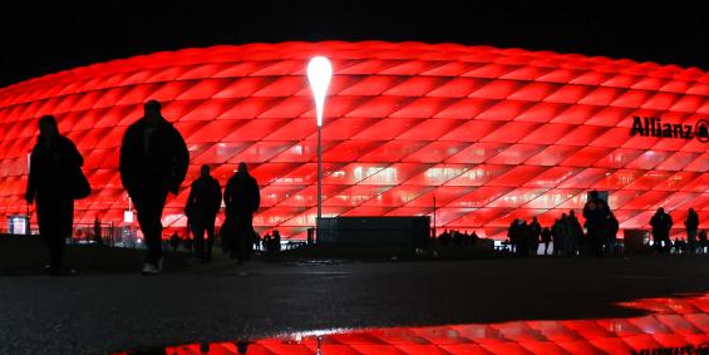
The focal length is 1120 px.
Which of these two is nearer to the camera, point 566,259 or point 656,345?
point 656,345

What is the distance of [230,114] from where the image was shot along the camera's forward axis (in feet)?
173

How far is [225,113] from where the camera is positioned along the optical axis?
53.0m

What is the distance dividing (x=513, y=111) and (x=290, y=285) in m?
45.6

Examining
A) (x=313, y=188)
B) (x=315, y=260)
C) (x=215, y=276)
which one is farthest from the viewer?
(x=313, y=188)

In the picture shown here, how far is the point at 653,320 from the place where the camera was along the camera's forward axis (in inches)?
200

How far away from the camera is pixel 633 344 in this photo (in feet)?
12.9

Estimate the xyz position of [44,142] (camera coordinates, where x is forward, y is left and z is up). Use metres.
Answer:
(8.97, 2.44, 0.28)

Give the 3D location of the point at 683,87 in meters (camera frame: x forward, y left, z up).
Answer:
(56.92, -16.87, 4.64)

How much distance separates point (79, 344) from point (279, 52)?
162ft

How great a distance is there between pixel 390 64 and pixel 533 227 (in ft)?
77.0

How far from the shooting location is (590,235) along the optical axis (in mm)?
21915

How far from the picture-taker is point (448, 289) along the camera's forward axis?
320 inches

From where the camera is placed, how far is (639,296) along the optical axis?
281 inches

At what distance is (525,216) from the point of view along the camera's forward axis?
53.0 m

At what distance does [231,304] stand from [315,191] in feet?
148

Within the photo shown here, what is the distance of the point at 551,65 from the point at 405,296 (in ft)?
159

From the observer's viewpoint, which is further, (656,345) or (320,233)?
(320,233)

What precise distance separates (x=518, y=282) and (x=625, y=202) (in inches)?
1870

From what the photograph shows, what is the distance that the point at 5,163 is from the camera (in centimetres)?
6127

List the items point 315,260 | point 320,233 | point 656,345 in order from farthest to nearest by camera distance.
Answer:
point 320,233
point 315,260
point 656,345

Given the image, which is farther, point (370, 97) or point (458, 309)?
point (370, 97)

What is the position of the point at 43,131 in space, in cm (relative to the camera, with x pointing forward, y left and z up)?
(893, 244, 37)
